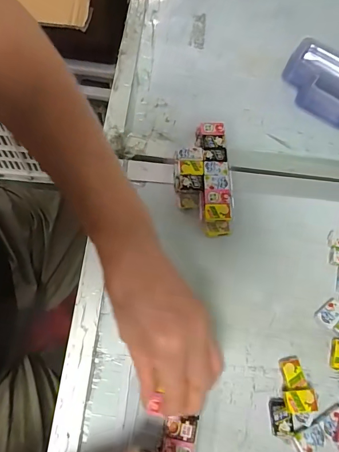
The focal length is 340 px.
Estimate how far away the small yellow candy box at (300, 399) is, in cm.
28.9
